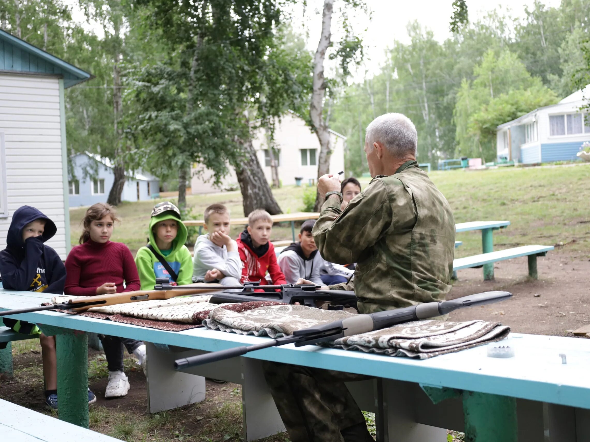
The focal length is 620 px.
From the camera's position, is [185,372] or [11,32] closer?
[185,372]

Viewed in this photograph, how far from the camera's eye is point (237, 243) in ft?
18.8

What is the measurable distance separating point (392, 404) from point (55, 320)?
1.86 m

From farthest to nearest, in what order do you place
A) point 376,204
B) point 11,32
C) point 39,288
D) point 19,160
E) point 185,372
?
point 11,32, point 19,160, point 39,288, point 185,372, point 376,204

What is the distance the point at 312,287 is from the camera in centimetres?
350

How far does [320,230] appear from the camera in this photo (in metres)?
2.77

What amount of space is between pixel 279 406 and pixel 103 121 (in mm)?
30363

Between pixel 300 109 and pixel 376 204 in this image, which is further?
pixel 300 109

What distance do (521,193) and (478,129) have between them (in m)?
23.3

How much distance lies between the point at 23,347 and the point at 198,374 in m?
3.34

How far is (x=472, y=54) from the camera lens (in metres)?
53.3

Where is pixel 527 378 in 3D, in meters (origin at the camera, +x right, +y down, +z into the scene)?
(0.59, 0.40, 1.57)

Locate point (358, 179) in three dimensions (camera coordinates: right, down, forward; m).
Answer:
(3.88, -2.55, 37.37)

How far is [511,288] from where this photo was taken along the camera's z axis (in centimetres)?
800

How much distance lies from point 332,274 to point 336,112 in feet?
168

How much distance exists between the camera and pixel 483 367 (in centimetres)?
171

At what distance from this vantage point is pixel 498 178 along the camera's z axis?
22304mm

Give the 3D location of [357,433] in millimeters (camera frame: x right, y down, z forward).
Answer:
(272, 931, 2693)

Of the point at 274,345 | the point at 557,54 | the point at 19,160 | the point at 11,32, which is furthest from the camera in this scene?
the point at 557,54

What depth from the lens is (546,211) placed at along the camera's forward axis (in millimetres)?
15595

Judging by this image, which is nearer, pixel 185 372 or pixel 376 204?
pixel 376 204

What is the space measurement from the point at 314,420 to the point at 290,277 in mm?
3007

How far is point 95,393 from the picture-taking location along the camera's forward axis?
14.9 ft
